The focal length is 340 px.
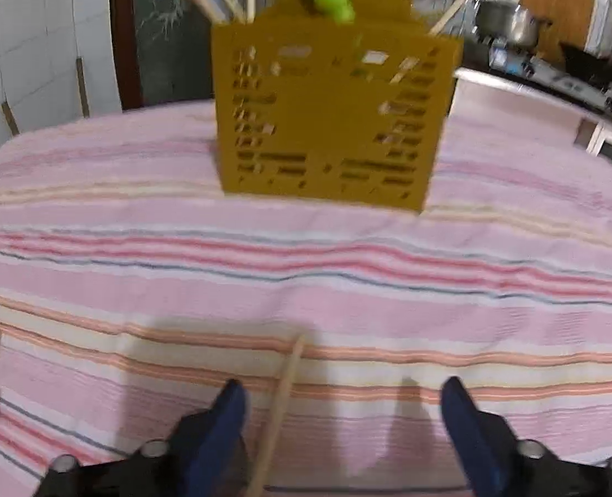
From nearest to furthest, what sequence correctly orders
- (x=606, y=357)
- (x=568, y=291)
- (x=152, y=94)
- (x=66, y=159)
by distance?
(x=606, y=357) → (x=568, y=291) → (x=66, y=159) → (x=152, y=94)

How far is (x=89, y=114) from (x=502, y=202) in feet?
6.568

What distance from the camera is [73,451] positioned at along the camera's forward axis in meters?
0.108

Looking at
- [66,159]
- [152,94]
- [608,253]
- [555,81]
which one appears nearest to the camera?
[608,253]

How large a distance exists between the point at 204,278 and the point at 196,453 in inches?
4.94

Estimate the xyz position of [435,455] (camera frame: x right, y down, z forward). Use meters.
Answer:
(0.052, 0.084, 0.112)

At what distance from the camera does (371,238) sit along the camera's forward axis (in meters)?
0.208

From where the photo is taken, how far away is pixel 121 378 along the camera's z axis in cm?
13.9

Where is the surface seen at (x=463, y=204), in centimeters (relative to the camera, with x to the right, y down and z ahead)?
(12.1, -3.7, 24.5)

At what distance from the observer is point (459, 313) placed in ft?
0.546

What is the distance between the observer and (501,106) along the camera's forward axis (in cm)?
90.7

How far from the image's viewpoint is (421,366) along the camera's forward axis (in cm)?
14.5

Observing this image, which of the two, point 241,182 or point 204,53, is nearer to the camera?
point 241,182

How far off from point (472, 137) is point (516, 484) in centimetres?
37.4

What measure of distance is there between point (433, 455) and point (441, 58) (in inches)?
8.29

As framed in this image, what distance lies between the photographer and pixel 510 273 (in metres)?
0.189

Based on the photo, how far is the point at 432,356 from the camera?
14.9cm

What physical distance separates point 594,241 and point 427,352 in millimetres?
215

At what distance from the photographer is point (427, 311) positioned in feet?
0.552

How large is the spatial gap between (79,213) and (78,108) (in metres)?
1.725

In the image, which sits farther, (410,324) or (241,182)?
(241,182)

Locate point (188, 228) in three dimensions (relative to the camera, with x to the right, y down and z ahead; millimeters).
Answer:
(-79, -15, 220)

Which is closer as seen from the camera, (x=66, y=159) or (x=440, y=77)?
(x=440, y=77)
